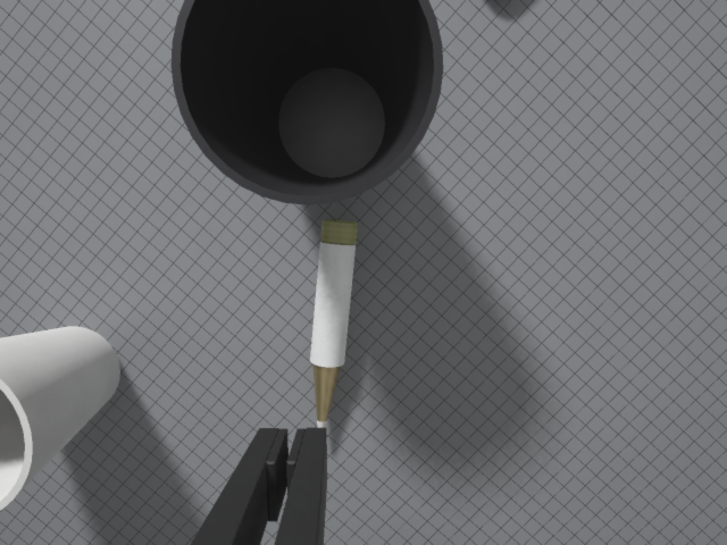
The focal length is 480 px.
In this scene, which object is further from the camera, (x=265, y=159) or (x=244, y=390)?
(x=244, y=390)

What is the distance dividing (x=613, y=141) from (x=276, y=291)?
0.651ft

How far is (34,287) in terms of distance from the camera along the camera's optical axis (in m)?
0.268

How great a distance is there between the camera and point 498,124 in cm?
25.3

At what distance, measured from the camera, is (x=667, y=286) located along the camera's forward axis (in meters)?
0.262

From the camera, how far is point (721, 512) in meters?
0.277

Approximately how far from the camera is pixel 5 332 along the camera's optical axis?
0.272 metres

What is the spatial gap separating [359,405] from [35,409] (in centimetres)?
15.4

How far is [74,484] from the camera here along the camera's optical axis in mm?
282

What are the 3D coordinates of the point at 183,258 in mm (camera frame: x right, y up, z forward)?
(-100, 8, 265)

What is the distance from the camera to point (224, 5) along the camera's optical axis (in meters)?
0.166

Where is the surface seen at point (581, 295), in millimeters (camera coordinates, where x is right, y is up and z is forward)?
(120, -13, 263)

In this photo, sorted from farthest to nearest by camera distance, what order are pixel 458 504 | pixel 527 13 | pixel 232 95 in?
pixel 458 504 > pixel 527 13 > pixel 232 95

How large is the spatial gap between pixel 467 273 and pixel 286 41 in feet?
0.481

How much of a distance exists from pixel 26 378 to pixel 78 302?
80 millimetres

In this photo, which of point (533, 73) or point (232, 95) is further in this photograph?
point (533, 73)

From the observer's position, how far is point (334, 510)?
28.1 centimetres
